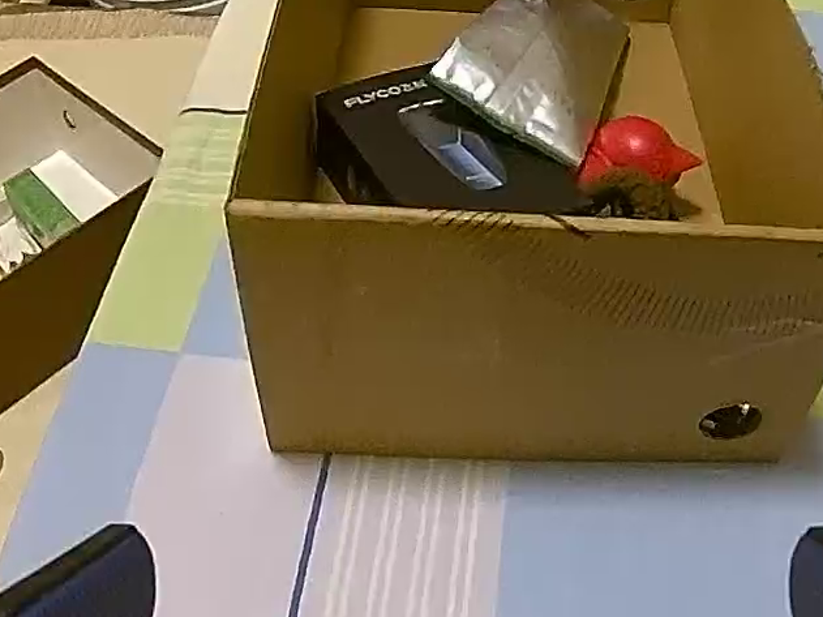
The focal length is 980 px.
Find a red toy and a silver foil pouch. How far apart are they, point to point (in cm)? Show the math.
Red toy: at (637, 150), depth ≈ 45.4 cm
Silver foil pouch: at (531, 60), depth ≈ 45.2 cm
Offset across the image ≈ 6.6 cm
Depth offset = 45.4 - 45.2 = 0.2 cm
Total distance = √(offset across the image² + depth offset²) = √(6.6² + 0.2²) = 6.6 cm
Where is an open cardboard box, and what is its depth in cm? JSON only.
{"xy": [541, 346], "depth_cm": 32.6}
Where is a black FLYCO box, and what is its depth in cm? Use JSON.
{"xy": [407, 150], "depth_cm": 43.4}
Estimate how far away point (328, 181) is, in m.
0.47
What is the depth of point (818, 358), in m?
0.33
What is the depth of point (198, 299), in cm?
43.2
